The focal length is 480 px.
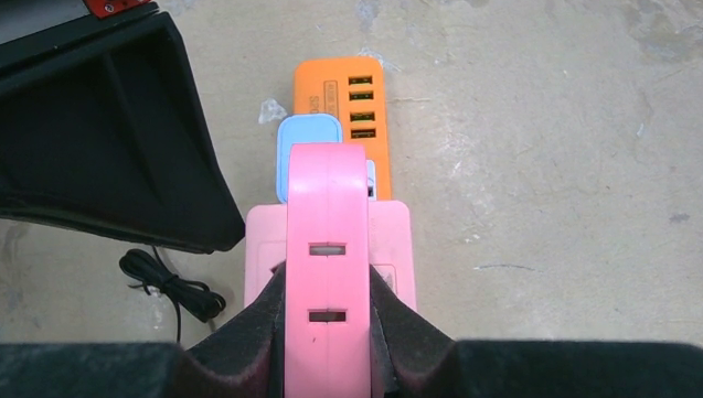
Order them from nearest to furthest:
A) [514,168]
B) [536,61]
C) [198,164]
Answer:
[198,164] < [514,168] < [536,61]

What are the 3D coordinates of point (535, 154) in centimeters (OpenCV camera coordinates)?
(10.4, -2.5, 27.5)

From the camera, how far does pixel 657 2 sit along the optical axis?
0.30 metres

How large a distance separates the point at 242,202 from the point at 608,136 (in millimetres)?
213

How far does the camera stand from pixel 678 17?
0.30 metres

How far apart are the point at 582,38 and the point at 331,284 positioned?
278 mm

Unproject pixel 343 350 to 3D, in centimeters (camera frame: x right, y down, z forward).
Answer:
(-0.2, 2.8, 9.0)

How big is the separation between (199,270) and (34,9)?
0.566 ft

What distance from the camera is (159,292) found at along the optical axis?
254 millimetres

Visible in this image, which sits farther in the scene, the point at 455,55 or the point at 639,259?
the point at 455,55

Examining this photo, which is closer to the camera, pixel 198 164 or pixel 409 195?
pixel 198 164

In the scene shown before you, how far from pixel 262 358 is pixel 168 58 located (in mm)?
100

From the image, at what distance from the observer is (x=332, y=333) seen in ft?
0.30

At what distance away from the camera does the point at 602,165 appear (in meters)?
0.27

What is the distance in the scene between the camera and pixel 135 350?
3.9cm

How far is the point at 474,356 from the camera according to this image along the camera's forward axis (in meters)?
0.04

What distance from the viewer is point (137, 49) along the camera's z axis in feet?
0.45

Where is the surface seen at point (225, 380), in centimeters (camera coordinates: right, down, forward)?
(-1.4, 2.1, 5.4)

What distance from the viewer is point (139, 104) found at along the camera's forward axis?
13.9 centimetres

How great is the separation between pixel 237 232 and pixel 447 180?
140 mm

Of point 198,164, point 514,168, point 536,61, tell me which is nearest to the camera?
point 198,164

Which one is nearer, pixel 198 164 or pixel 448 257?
pixel 198 164

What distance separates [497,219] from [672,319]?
0.10 m
